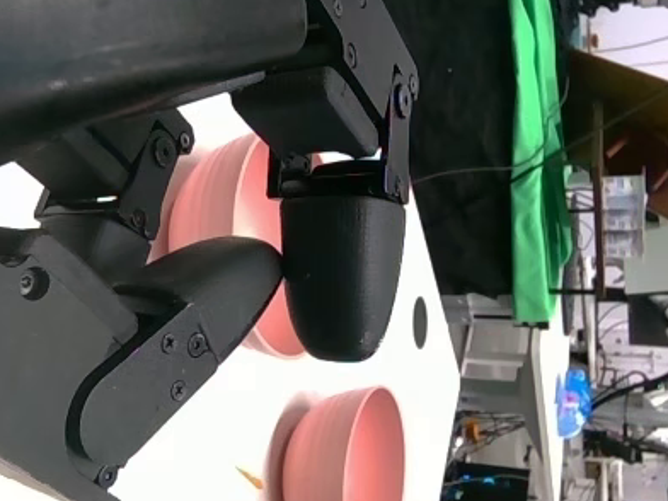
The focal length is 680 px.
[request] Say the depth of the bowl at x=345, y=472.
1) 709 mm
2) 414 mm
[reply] 2
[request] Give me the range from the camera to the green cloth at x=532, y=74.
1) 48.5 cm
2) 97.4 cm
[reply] 2
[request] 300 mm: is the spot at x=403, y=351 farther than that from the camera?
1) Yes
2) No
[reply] 1
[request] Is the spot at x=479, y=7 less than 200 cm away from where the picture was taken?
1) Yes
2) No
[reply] 1
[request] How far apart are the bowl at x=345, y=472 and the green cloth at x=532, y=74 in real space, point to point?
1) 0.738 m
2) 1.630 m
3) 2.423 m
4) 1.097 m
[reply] 1
